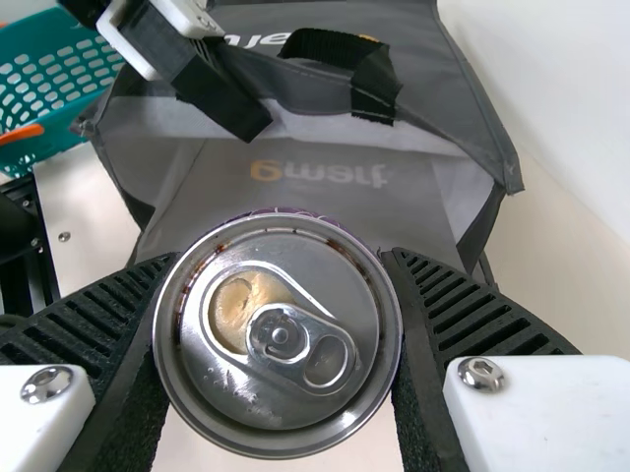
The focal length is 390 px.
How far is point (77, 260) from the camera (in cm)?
46.8
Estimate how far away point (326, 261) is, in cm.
9.0
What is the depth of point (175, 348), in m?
0.086
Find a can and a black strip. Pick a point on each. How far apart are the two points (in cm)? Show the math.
Can: at (279, 324), depth ≈ 8.5 cm
Black strip: at (352, 53), depth ≈ 28.4 cm
Difference in the image plane ≈ 15.8 cm
Depth difference = 28.4 - 8.5 = 19.9 cm
Distance = √(difference in the image plane² + depth difference²) = √(15.8² + 19.9²) = 25.4 cm
